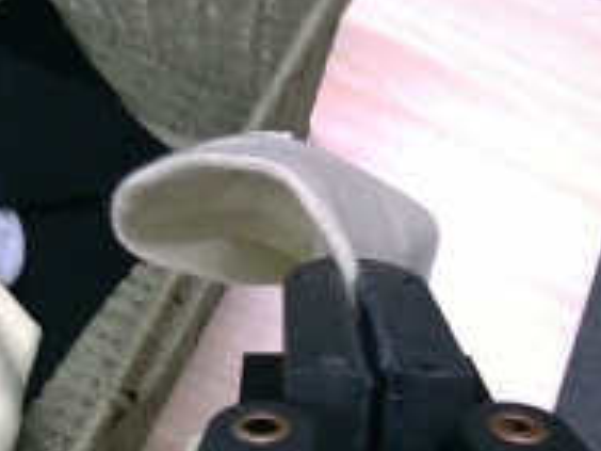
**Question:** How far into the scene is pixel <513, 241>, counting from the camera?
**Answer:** 0.354 metres, roughly.

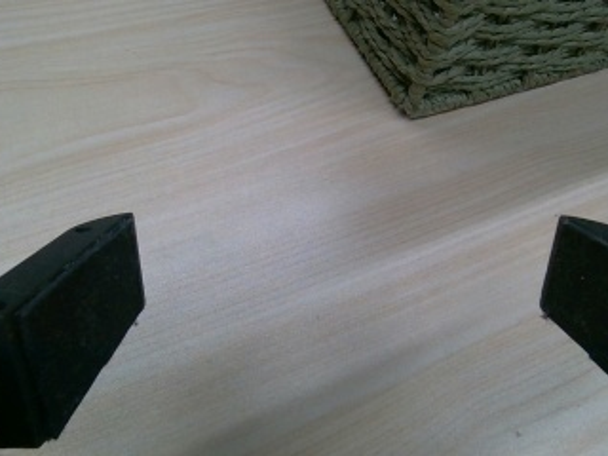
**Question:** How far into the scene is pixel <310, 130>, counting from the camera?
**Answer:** 0.170 metres, roughly.

